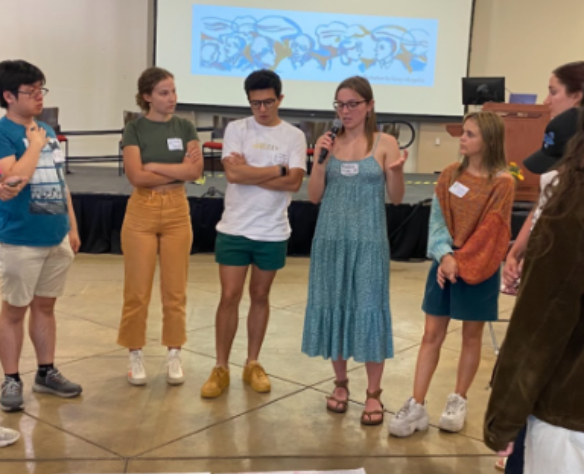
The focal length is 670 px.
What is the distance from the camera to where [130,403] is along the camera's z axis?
311 cm

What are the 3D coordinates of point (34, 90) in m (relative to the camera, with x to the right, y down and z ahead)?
(-1.07, -0.61, 2.75)

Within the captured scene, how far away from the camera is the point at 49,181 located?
2.86 meters

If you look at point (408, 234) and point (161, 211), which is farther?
point (408, 234)

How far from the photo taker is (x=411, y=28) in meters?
9.70

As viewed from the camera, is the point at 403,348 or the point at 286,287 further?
the point at 286,287

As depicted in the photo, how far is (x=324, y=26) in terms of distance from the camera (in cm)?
953

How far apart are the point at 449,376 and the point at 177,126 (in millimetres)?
1957

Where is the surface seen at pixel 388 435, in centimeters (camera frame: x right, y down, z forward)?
(41, 85, 289)

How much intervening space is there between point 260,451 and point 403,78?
7.93 metres

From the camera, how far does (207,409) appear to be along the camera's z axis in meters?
3.07

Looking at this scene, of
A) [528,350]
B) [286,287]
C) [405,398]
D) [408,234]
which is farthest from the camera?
[408,234]

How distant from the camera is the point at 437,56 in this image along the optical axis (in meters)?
9.80

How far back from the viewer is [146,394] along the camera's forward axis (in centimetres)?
323

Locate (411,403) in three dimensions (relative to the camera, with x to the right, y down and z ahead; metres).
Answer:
(0.51, 0.72, 2.93)

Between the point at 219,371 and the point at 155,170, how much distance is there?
3.34 feet

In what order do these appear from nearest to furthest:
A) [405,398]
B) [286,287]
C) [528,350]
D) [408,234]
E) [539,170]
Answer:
[528,350]
[539,170]
[405,398]
[286,287]
[408,234]

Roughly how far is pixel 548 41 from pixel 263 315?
28.4 ft

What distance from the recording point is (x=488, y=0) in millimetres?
10034

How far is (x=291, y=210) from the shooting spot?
6725 mm

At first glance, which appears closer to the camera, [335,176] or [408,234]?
[335,176]

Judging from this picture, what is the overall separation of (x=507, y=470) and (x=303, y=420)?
48.2 inches

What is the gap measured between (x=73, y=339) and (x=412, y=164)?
23.5ft
